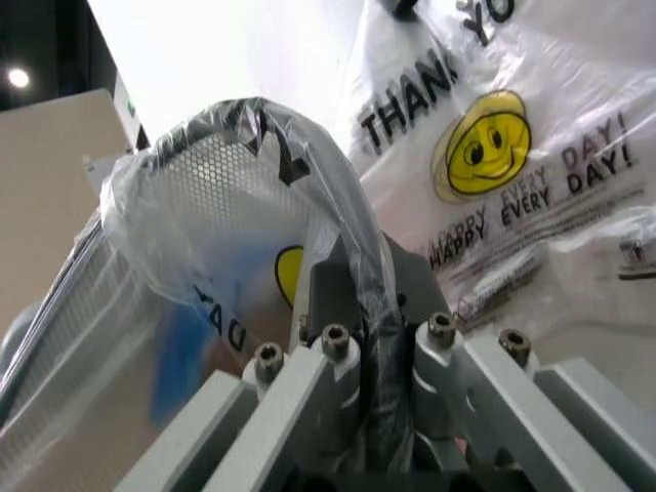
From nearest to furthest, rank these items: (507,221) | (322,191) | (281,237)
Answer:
(322,191) < (281,237) < (507,221)

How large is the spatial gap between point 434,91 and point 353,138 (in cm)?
10.1

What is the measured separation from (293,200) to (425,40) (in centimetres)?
31.1

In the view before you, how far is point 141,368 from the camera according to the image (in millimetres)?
181

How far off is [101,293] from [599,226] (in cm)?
37.9

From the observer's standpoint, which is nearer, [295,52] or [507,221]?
[507,221]

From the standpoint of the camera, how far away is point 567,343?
364 millimetres

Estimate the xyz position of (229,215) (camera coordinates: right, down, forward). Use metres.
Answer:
(-0.047, -0.012, 0.163)

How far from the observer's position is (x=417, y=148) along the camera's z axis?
1.280 ft

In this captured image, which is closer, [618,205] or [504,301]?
[618,205]

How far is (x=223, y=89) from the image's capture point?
657 millimetres

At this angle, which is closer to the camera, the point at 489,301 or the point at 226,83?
the point at 489,301

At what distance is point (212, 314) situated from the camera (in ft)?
0.597

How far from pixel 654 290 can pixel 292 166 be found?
1.003 ft

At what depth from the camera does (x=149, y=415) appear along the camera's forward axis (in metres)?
0.182

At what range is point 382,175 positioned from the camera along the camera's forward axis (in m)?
0.402

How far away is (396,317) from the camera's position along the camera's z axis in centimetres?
10.0

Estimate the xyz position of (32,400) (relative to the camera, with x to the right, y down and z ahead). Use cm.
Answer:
(-15.5, 6.0, 17.4)

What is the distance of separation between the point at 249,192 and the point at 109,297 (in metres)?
0.096

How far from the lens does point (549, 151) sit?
297mm

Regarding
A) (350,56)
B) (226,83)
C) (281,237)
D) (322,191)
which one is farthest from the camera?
(226,83)

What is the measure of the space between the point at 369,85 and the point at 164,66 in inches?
23.70

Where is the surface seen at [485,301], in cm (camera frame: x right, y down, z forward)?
(18.5, 4.6, 38.4)
